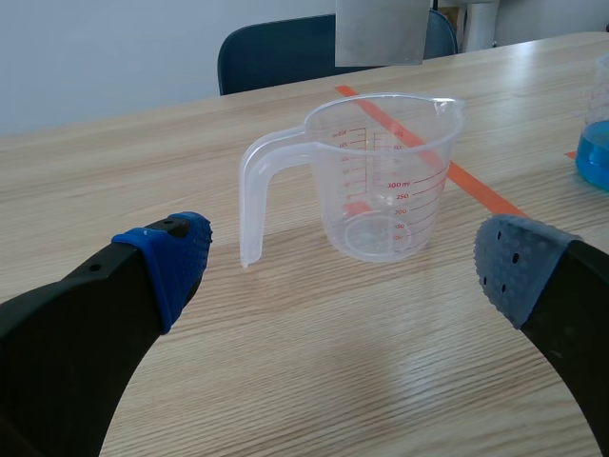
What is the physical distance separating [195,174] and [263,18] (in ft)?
2.200

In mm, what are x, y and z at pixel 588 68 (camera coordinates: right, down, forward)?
(404, -241, 533)

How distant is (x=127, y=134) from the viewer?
0.497 m

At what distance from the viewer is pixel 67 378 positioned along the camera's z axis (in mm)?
67

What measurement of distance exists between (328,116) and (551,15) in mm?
1970

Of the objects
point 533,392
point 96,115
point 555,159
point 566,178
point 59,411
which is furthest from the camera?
point 96,115

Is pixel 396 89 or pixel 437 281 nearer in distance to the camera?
pixel 437 281

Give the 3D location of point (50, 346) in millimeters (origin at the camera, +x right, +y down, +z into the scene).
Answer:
(-44, 19, 63)

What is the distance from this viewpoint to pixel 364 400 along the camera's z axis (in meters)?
0.176

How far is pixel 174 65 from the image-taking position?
2.822 feet

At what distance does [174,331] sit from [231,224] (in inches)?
4.28

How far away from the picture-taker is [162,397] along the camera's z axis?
18.7cm

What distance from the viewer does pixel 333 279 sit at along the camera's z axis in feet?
0.795

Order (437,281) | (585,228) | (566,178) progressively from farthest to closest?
(566,178) > (585,228) > (437,281)

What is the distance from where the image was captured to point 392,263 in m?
0.248

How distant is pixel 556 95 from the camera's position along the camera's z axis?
1.506 ft

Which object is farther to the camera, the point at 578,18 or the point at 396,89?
the point at 578,18

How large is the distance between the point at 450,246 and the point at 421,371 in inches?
4.04

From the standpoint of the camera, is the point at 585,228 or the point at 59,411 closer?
the point at 59,411

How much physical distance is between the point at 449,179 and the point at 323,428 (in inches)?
9.34

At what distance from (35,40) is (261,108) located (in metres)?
0.571

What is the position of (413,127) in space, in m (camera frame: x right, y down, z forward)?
(0.070, -0.072, 0.249)

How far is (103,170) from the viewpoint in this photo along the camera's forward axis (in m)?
0.412
